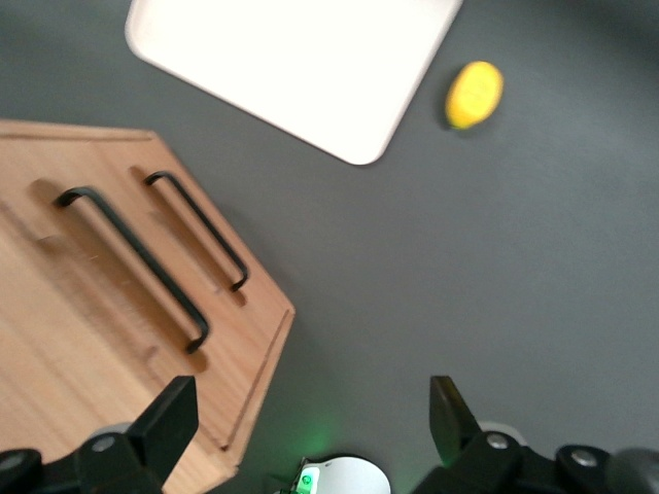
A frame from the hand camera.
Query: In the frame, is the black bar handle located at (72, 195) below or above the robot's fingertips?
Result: Above
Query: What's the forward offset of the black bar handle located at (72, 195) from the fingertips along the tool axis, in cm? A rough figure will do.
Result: 17 centimeters
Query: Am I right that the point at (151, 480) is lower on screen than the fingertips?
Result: Yes
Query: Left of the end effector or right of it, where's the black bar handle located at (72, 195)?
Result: Left
